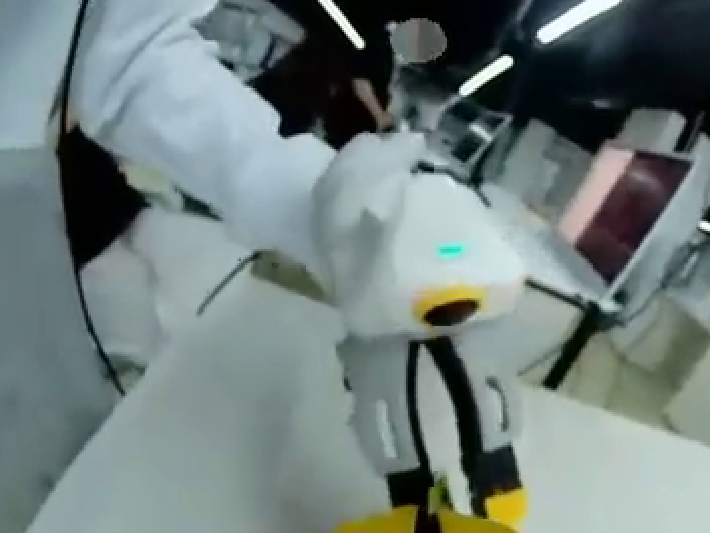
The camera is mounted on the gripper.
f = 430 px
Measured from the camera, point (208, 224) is 81 centimeters away.
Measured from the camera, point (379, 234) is 15 centimeters away.
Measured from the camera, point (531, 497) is 31 centimeters away.
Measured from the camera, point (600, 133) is 348 centimeters away.
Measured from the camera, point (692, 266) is 304 centimeters away.
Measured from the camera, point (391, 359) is 19 centimeters away.
